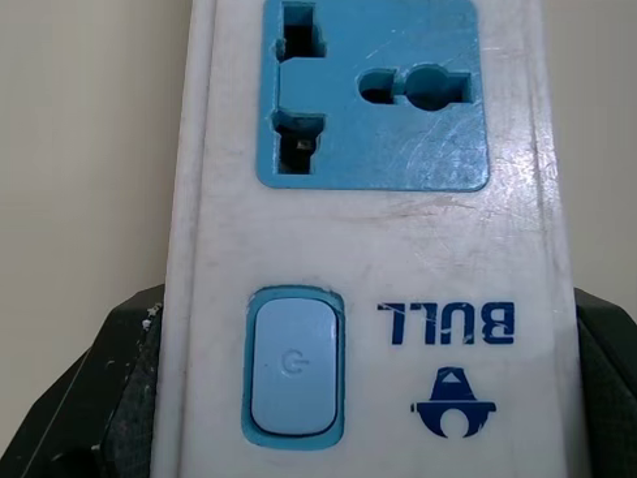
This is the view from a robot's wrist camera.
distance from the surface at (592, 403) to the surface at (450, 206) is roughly 3.3 cm
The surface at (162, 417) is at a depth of 6.8 cm.
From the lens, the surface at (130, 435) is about 6.3 cm away.
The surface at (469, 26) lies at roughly 8.4 cm from the camera.
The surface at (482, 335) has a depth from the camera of 7.1 cm.
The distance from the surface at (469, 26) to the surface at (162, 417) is 7.6 cm.
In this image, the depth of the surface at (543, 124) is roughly 8.1 cm.
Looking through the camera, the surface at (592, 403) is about 7.0 cm away.
